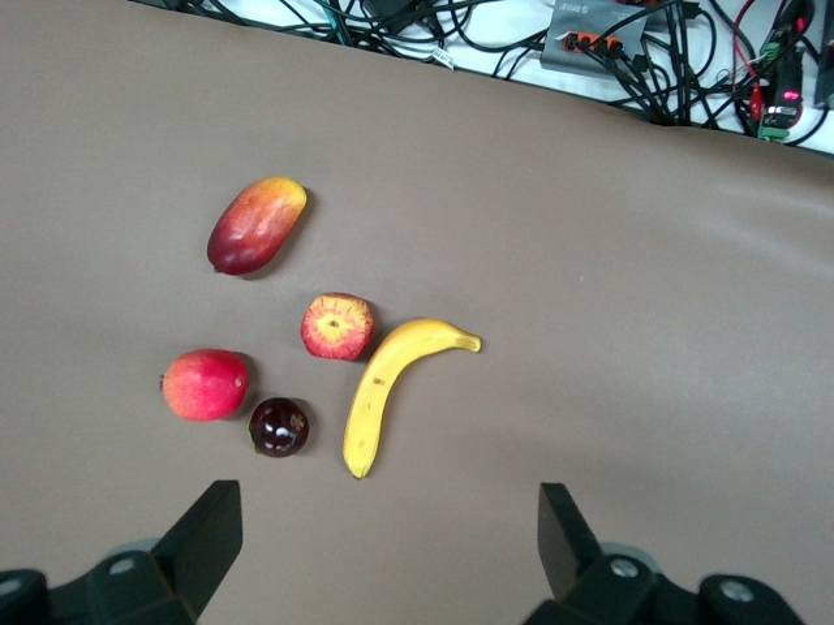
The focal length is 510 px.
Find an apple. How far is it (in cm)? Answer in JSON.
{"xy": [336, 324], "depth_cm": 48.7}
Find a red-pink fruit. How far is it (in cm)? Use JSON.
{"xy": [206, 380], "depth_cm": 48.7}
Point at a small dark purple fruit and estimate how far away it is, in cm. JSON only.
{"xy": [279, 426], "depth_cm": 50.0}
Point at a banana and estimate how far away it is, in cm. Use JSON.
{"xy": [421, 337], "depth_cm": 50.8}
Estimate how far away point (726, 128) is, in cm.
52.9
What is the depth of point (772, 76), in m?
0.498
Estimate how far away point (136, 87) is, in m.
0.566
